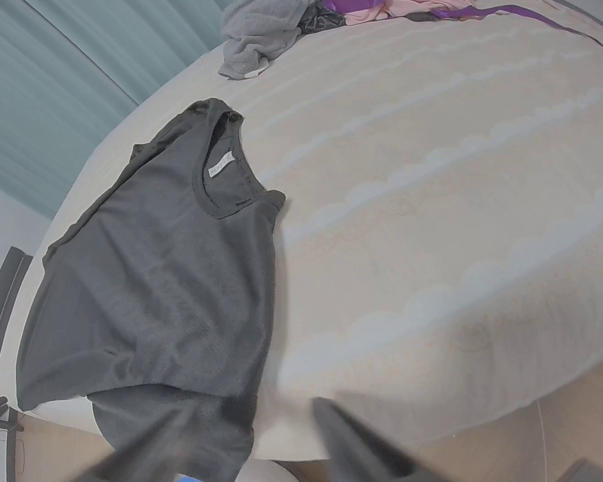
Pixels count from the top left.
Q1. Camera distance of the surface at column 123, row 105?
A1. 48.3 in

Q2. What's the range from the camera to the surface at column 337, row 308?
A2. 4.6 in

Q3. Is the surface at column 62, row 294 farther from the camera than the surface at column 376, row 93, or is it the other way around?
A3. the surface at column 62, row 294

Q4. From the camera's point of view, is the surface at column 340, row 201 more than 3.2 in away?
A4. yes

Q5. Compute the depth of the surface at column 149, row 283 in camera coordinates.
A5. 6.7 in

Q6. Looking at this photo, what's the depth of the surface at column 410, row 101?
A6. 7.4 in

